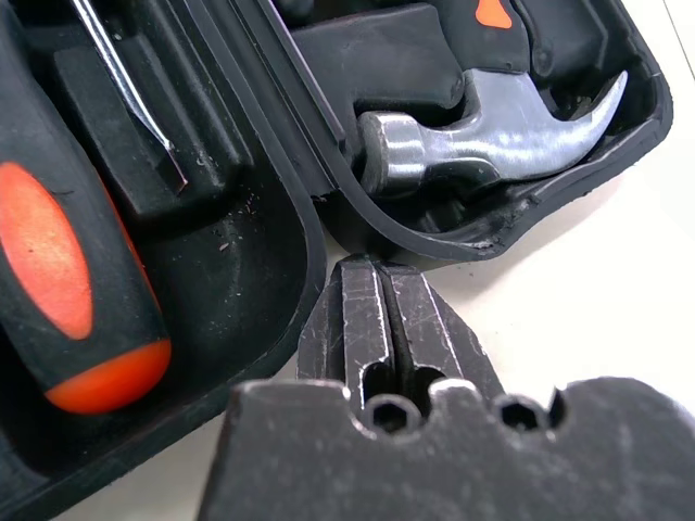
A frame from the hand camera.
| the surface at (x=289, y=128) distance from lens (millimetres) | 104 |
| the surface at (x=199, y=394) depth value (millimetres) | 79 |
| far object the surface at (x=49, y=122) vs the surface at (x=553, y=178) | surface at (x=553, y=178) |
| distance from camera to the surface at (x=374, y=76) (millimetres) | 117 |
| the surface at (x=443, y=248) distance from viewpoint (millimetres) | 101 |
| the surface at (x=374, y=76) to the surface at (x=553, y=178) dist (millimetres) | 60 |
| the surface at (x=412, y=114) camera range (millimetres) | 123 |
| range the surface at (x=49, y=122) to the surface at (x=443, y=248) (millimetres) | 88 |
